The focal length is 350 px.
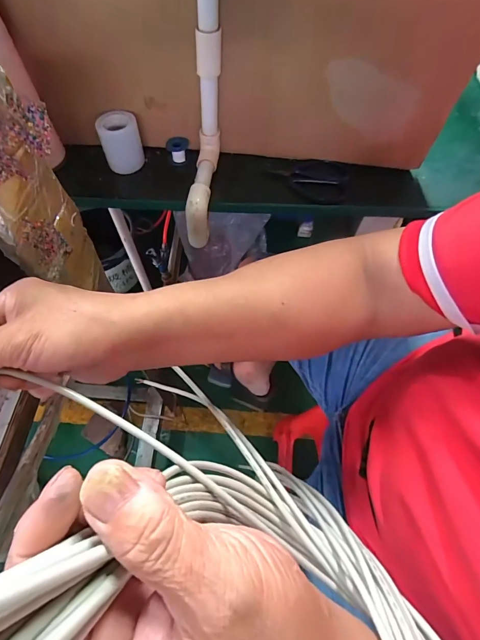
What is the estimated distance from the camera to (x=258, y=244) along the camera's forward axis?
3.887 feet

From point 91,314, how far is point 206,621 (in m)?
0.159

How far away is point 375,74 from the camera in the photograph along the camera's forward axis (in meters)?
0.346

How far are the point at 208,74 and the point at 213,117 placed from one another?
0.179ft

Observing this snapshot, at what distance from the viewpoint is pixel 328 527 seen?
0.291m

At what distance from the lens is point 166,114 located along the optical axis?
412 mm

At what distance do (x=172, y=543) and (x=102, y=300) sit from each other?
0.493 ft

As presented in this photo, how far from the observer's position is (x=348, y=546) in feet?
0.880

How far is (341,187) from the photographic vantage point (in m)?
0.433

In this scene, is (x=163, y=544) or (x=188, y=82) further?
(x=188, y=82)

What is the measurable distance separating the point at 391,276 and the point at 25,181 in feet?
1.003

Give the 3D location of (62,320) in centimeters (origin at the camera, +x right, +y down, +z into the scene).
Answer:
(-10.9, -0.1, 20.4)

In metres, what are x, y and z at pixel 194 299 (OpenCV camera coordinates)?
(-0.034, -0.016, 0.249)

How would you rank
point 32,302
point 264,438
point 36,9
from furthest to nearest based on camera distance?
1. point 264,438
2. point 36,9
3. point 32,302

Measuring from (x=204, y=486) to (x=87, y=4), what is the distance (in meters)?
0.447

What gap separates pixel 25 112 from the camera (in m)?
0.230

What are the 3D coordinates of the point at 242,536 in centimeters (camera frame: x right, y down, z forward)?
(0.0, 8.2, 14.3)

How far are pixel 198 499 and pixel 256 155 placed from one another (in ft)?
1.359

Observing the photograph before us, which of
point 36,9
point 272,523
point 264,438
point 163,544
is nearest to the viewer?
point 163,544

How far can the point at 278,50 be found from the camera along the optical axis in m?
0.328

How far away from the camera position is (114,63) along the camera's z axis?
1.162 ft

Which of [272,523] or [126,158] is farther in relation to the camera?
[126,158]

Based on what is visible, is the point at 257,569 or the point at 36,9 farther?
the point at 36,9
